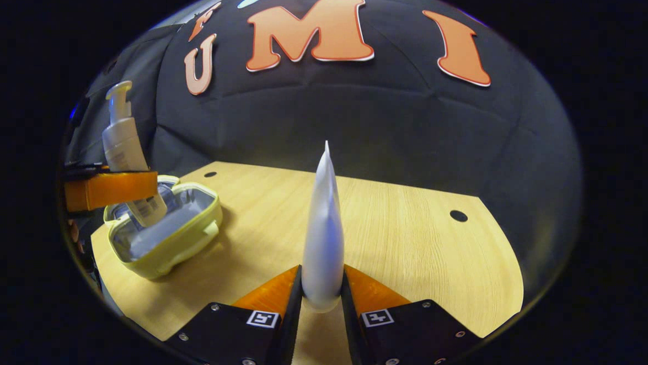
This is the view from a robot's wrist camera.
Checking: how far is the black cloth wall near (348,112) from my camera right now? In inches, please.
I'd estimate 17 inches.
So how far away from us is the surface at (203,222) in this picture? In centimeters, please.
Roughly 25 centimeters.
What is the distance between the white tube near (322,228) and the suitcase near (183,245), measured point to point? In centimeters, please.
Close to 27 centimeters.
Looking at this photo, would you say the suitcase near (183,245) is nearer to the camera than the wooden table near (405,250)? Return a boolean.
True
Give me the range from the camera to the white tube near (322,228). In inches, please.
The depth is 4 inches.
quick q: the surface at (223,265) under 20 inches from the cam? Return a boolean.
True
